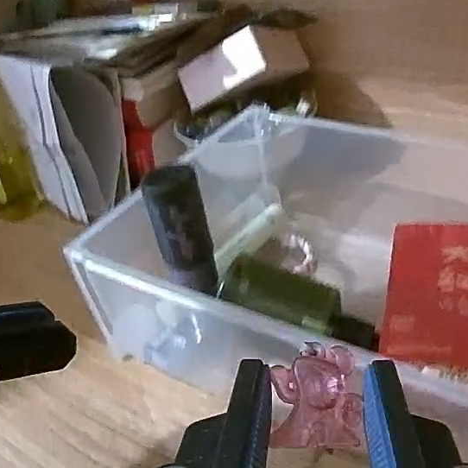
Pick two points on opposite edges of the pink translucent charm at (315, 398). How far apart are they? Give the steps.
Real size ≈ 2.6 cm
Opposite edges: (315, 447), (316, 343)
Size in the image = √((316 - 315)² + (447 - 343)²) = 104 px
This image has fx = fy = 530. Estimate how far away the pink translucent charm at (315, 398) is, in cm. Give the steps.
Distance = focal length · real size / size in the image = 530 · 2.6 / 104 = 13.2 cm
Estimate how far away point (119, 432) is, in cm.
24.3
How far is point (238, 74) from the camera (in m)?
0.358
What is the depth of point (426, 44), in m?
0.361
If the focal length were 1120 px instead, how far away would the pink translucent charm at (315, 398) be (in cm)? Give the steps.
Distance = focal length · real size / size in the image = 1120 · 2.6 / 104 = 28.0 cm
